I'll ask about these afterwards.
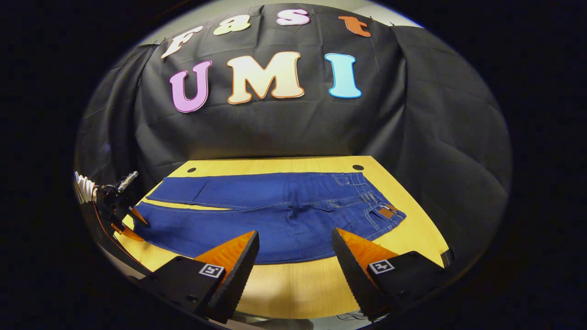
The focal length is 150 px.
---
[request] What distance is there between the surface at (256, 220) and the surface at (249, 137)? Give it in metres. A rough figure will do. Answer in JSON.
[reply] {"answer_m": 0.49}
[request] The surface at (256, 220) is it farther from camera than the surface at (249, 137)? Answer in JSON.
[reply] {"answer": false}
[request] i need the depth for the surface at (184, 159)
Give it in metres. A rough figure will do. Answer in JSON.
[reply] {"answer_m": 0.71}
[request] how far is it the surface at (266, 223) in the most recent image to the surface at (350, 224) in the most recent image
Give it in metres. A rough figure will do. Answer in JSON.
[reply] {"answer_m": 0.23}
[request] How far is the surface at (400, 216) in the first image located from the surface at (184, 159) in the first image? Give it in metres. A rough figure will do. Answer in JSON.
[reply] {"answer_m": 1.09}
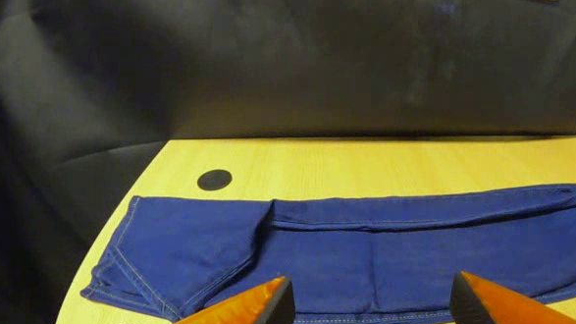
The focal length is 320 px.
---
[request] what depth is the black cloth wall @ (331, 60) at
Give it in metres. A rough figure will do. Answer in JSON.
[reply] {"answer_m": 0.46}
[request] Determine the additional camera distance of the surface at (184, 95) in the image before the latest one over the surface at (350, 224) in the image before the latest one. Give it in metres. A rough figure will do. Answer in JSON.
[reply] {"answer_m": 0.16}
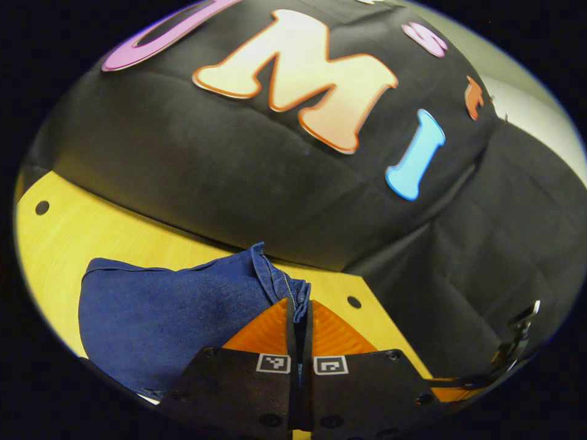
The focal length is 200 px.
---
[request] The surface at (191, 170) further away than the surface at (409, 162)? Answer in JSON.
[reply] {"answer": false}
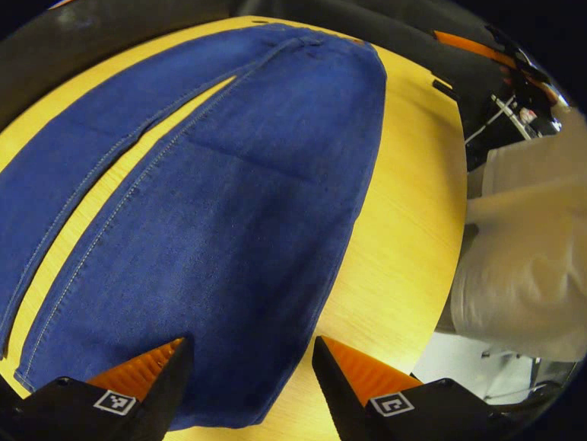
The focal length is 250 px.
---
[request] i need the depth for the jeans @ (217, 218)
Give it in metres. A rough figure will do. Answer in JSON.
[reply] {"answer_m": 0.17}
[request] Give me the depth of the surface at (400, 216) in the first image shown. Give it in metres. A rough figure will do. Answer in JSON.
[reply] {"answer_m": 0.35}
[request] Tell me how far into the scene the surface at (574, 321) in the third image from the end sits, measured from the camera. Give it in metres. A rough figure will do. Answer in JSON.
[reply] {"answer_m": 0.06}
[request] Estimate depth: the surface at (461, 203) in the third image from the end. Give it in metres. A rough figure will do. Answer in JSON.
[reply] {"answer_m": 0.35}
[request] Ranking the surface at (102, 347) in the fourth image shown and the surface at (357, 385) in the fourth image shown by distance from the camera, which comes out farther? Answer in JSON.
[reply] {"answer": "surface at (102, 347) in the fourth image shown"}
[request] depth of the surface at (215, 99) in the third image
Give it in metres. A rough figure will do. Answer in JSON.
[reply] {"answer_m": 0.24}
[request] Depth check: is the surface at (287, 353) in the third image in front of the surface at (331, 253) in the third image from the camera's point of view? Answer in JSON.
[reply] {"answer": true}
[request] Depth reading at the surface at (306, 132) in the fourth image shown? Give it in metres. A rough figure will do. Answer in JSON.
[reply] {"answer_m": 0.22}
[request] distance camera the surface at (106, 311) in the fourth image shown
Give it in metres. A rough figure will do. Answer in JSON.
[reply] {"answer_m": 0.12}
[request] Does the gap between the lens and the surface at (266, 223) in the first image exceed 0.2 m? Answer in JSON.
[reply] {"answer": true}
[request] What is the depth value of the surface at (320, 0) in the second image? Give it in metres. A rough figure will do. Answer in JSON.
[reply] {"answer_m": 0.40}
